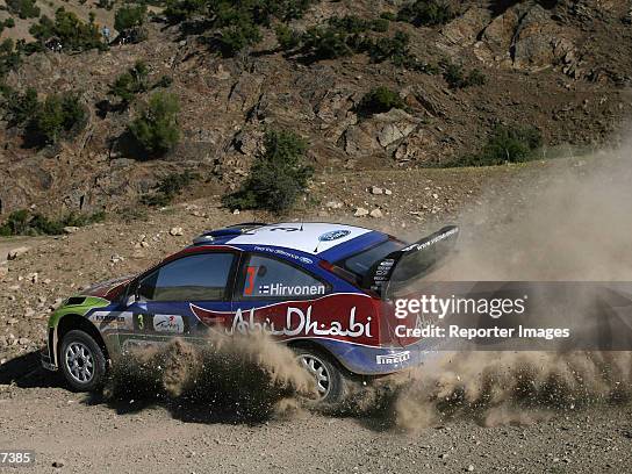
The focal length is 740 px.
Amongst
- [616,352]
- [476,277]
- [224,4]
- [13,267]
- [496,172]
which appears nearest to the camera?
[616,352]

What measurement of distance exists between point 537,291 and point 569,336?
0.46 metres

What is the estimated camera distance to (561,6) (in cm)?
3098

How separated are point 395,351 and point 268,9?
29.4 metres

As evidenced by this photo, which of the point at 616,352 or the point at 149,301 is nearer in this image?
the point at 616,352

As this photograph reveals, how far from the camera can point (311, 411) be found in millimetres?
6231

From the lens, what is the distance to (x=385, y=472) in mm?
5128

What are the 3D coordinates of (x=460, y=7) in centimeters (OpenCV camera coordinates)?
(645, -1024, 3283)

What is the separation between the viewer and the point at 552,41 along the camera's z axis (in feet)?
98.7

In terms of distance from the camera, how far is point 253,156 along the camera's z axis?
77.4ft

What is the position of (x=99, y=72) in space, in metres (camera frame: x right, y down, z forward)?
(-9.45, -7.17, 32.14)

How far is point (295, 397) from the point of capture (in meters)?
6.22

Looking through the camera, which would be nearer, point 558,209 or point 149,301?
point 149,301

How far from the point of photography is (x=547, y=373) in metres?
5.78

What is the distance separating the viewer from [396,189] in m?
13.6

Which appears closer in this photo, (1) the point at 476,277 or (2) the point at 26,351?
(1) the point at 476,277

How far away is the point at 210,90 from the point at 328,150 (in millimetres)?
7092

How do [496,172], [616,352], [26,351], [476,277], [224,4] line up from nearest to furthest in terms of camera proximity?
[616,352] < [476,277] < [26,351] < [496,172] < [224,4]

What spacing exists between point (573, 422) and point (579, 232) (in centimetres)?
335

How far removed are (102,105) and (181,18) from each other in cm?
813

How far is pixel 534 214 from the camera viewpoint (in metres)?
11.1

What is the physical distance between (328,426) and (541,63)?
26.6 m

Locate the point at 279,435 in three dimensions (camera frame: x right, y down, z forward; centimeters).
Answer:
(-30, 162, 603)
